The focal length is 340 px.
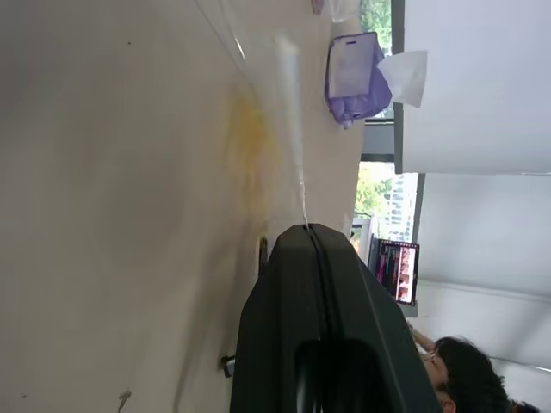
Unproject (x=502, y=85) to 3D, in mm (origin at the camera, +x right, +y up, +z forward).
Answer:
(607, 335, 884)

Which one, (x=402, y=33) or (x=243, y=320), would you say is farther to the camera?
(x=402, y=33)

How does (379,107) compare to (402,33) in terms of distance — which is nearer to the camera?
(379,107)

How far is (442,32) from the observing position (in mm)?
781

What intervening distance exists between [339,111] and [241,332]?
1.471ft

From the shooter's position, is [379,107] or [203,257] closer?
[203,257]

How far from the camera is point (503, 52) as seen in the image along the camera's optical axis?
0.812m

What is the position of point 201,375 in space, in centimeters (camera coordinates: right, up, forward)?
(-4.3, -9.8, 20.0)

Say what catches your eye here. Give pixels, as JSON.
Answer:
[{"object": "person", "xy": [456, 371]}]

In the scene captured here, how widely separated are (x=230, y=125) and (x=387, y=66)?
12.51 inches

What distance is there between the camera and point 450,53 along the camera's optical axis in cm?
82.5

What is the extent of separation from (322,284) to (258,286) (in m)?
0.013

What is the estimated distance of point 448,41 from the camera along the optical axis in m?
0.800

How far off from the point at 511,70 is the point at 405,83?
0.586 m

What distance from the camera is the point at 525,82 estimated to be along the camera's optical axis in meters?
0.868

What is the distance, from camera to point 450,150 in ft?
3.793

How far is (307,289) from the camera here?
0.213 ft

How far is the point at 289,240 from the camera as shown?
0.082 meters
